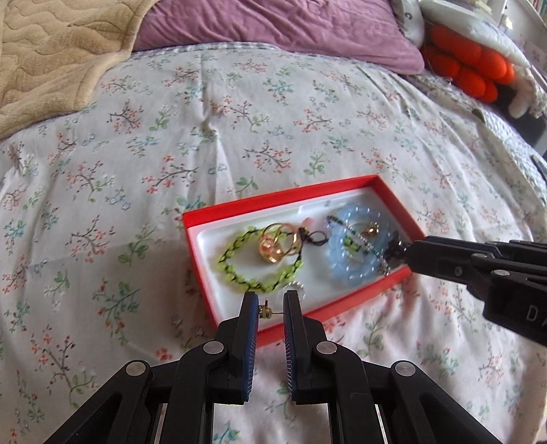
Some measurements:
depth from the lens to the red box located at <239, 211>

The red box located at <239, 211> sits about 18.6 cm away.

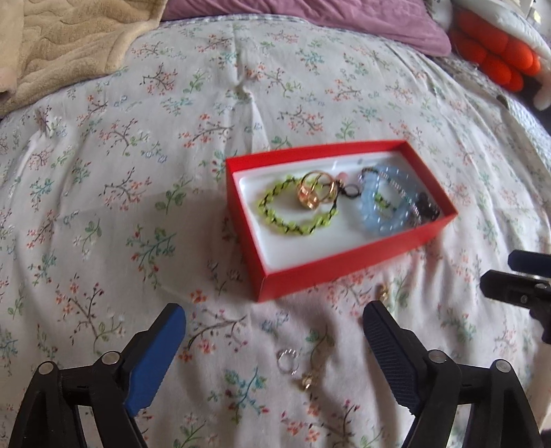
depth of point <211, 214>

Point <211, 214> sits about 21.3 cm away.

